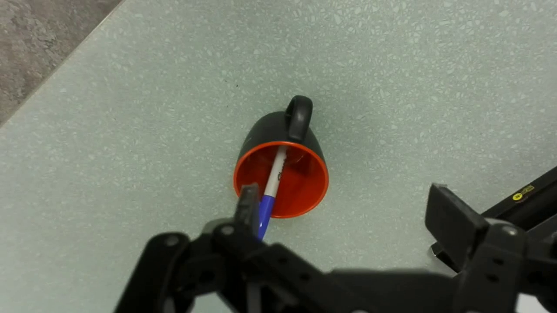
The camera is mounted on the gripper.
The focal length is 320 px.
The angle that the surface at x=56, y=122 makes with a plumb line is 90°.
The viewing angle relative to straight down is 31°.
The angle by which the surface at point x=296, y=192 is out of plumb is 7°.
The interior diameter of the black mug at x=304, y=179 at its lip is 8.2 centimeters.
